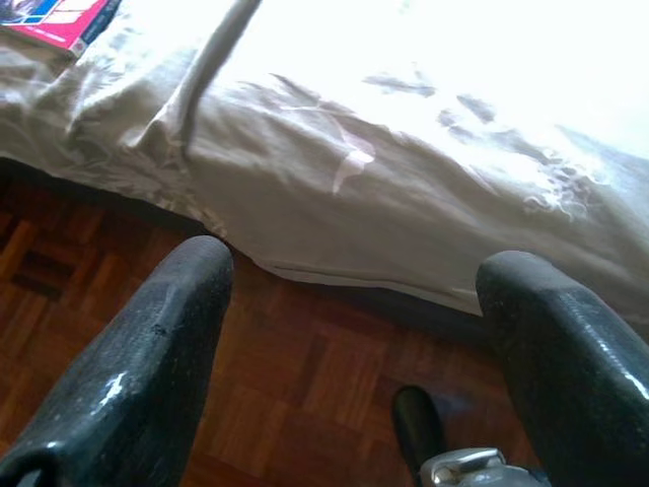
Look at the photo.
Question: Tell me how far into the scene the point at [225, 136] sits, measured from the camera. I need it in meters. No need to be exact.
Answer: 0.35

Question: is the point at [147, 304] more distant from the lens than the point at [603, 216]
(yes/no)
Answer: No

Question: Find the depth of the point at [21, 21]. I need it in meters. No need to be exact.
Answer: 0.39

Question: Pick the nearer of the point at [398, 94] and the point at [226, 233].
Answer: point at [398, 94]

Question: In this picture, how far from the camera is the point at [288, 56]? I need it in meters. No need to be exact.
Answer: 0.35

